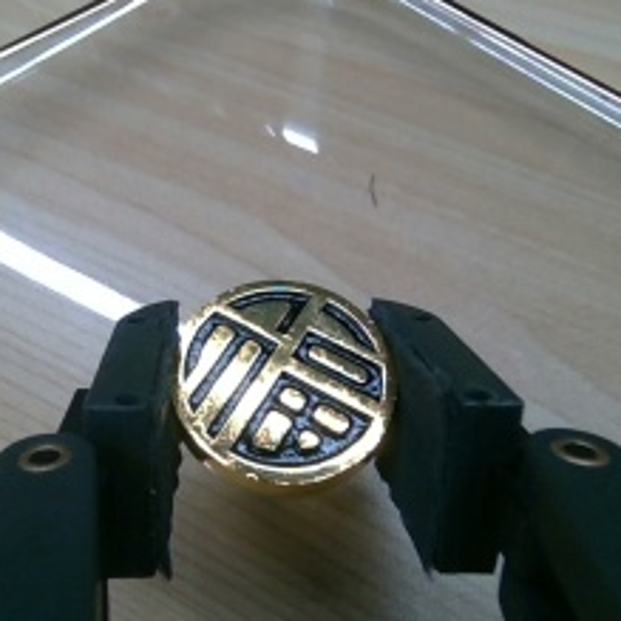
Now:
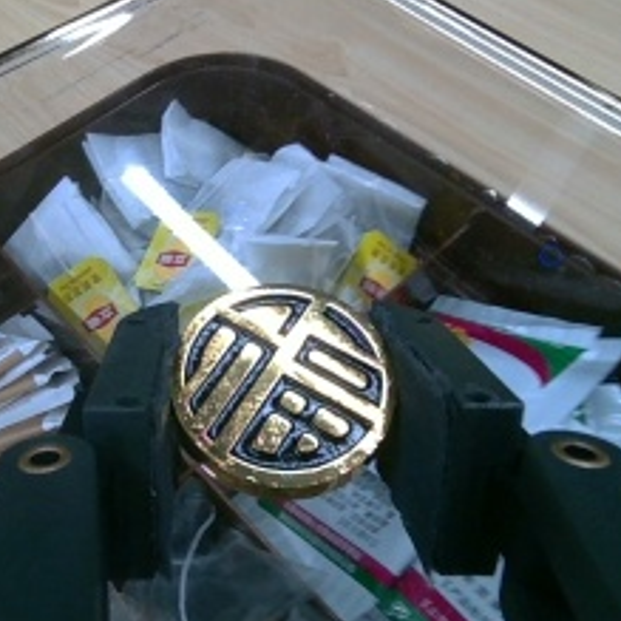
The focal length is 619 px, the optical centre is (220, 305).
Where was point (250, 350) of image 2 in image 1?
moved
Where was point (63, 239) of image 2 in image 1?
out of view
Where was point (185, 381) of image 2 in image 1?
moved
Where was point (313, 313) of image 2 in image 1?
moved
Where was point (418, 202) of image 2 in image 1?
out of view
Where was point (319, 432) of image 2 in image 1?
moved
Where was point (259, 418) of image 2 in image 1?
moved
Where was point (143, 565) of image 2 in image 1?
on the gripper
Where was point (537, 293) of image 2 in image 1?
out of view
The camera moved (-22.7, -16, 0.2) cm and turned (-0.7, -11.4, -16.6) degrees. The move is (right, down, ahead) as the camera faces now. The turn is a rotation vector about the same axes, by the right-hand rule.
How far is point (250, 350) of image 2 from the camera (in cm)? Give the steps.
Same point in image 1: it moved, so can't triangulate
Depth by eye ≈ 9.3 cm
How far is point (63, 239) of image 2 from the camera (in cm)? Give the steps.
Same point in image 1: out of view, so can't triangulate
Depth by eye ≈ 22.0 cm
